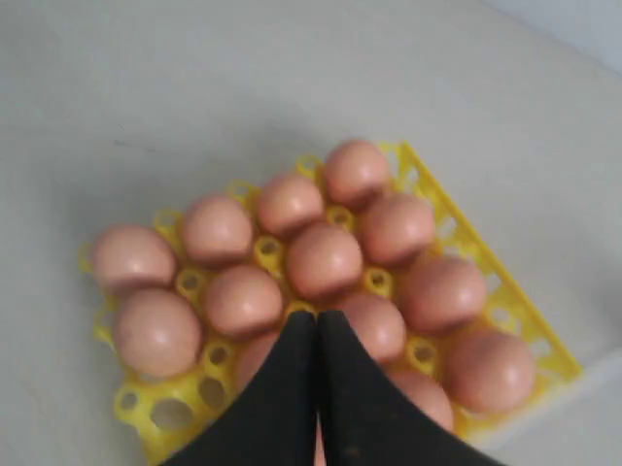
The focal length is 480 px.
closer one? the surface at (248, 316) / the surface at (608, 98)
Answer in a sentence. For the surface at (248, 316) versus the surface at (608, 98), closer to the camera is the surface at (248, 316).
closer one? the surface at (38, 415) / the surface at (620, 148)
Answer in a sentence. For the surface at (38, 415) versus the surface at (620, 148), closer to the camera is the surface at (38, 415).
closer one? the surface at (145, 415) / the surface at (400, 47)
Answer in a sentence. For the surface at (145, 415) versus the surface at (400, 47), closer to the camera is the surface at (145, 415).
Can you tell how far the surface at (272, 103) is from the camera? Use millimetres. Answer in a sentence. The image puts the surface at (272, 103) at a depth of 409 millimetres.
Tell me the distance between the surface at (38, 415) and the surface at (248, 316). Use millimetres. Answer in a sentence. Going straight from the surface at (38, 415) to the surface at (248, 316) covers 154 millimetres.
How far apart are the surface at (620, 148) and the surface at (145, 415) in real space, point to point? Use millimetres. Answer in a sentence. The 3D distance between the surface at (620, 148) and the surface at (145, 415) comes to 384 millimetres.
